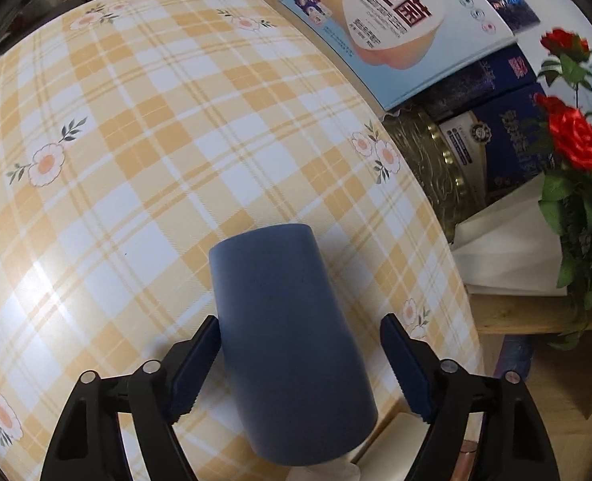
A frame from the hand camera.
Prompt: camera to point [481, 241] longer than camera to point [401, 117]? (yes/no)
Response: No.

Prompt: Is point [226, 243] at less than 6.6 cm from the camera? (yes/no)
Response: No.

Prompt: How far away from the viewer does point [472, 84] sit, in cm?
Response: 26.8 cm.

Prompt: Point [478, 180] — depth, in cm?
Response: 41.3 cm.

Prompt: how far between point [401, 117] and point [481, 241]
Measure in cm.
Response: 22.3 cm.

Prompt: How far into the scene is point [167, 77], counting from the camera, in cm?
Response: 13.4 cm.

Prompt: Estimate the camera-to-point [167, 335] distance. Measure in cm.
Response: 11.4 cm.

